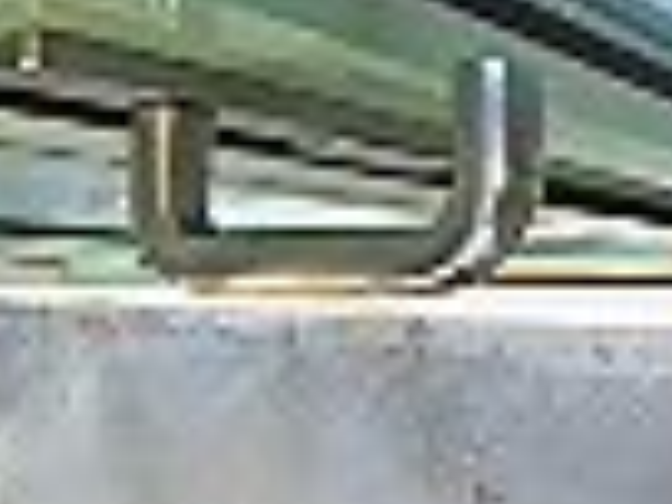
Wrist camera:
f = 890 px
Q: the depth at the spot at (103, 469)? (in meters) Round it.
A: 2.23 meters.
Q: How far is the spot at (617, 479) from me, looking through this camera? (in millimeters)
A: About 1283 millimeters from the camera.
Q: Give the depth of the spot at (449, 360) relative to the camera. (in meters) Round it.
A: About 1.51 meters.
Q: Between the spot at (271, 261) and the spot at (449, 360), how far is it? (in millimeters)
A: That's roughly 1310 millimeters.
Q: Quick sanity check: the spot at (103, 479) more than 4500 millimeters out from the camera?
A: no
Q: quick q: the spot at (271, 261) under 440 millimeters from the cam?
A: yes
